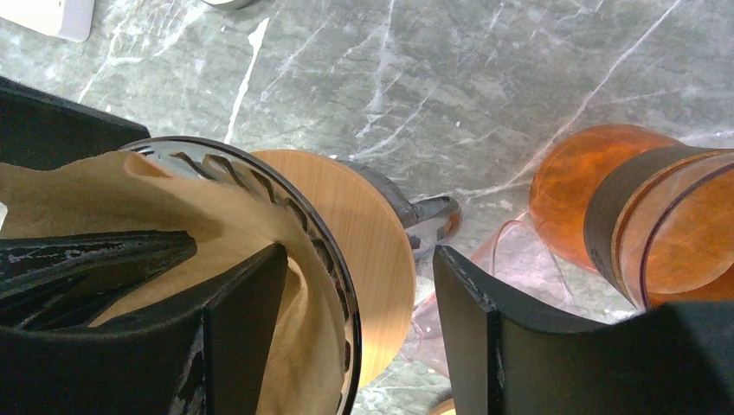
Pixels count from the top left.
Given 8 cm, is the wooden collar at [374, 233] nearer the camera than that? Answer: No
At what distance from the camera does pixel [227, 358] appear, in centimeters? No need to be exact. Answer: 9 cm
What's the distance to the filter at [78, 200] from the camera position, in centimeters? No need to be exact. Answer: 9 cm
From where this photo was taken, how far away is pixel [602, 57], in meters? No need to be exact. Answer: 0.22 m
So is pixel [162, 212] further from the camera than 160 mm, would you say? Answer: No
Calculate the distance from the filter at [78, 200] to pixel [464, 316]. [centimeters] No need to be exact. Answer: 10 cm
